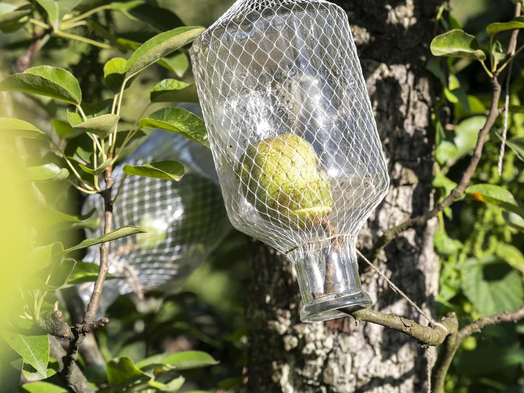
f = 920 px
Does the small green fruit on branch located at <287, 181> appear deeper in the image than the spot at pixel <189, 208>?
No.

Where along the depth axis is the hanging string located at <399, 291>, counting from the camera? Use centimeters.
Estimated at 62.9 centimeters.

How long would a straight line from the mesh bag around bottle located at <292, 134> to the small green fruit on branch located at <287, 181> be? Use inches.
Straight line: 1.4 inches.

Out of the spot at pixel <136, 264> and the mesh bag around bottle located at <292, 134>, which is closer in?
The mesh bag around bottle located at <292, 134> is closest.

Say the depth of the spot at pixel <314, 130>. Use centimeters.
Looks like 59.9 centimeters.

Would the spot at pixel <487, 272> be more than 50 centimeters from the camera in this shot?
Yes.

